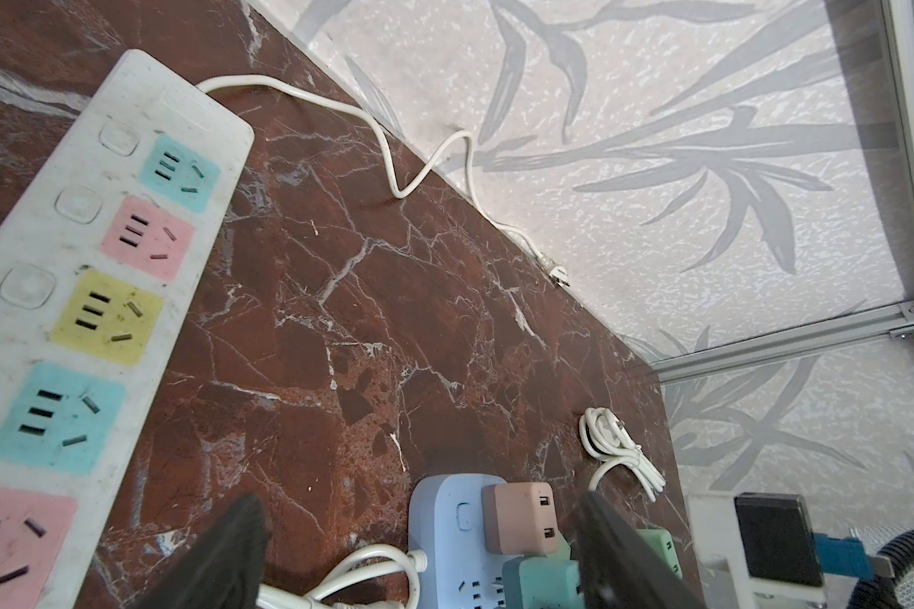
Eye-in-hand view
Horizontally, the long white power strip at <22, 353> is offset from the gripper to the left.
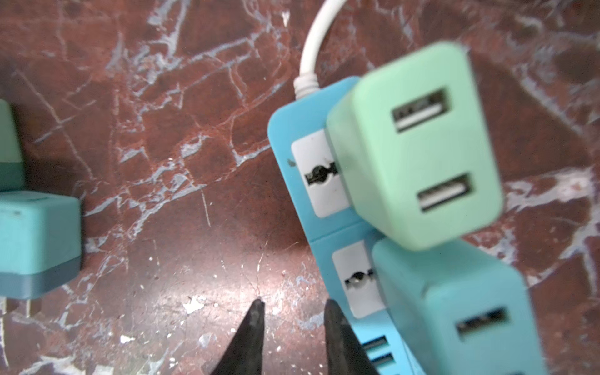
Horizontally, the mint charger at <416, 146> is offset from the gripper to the right.
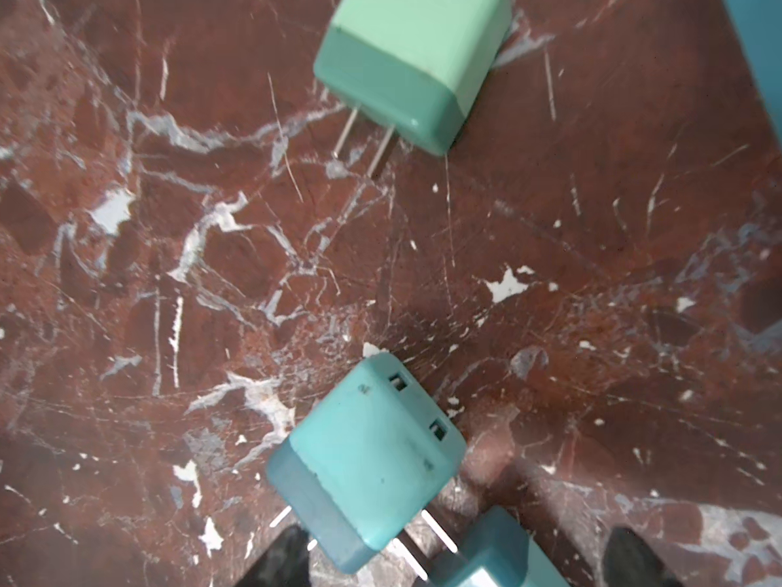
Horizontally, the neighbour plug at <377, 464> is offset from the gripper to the left.
